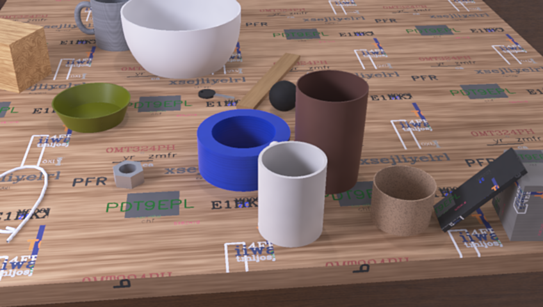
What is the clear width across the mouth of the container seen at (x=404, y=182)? 0.064 meters
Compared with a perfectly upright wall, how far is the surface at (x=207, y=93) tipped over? 88 deg
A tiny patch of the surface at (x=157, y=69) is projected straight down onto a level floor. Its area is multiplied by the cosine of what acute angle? 61 deg
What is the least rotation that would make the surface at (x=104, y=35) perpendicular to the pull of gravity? 90 deg
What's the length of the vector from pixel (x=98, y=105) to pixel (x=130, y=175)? 0.206 meters
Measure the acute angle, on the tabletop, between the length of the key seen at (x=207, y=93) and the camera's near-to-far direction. 61 deg
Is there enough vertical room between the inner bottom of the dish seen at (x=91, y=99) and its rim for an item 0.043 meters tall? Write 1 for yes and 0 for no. 0
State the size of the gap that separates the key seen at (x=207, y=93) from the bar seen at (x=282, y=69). 0.013 meters
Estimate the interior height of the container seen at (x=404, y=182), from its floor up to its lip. 0.043 meters
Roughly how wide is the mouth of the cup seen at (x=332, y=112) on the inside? 0.077 meters
